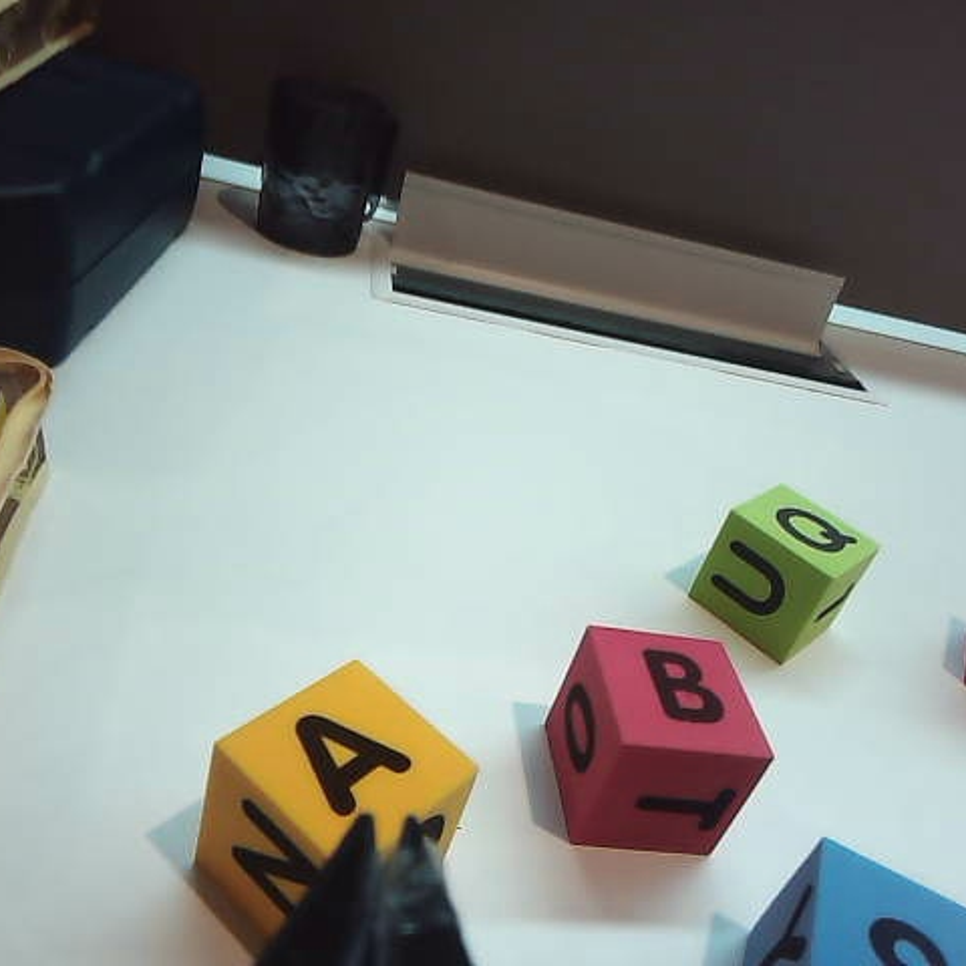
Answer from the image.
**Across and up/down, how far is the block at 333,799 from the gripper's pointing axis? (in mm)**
left by 26 mm, down by 98 mm

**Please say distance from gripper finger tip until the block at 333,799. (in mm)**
roughly 139 mm

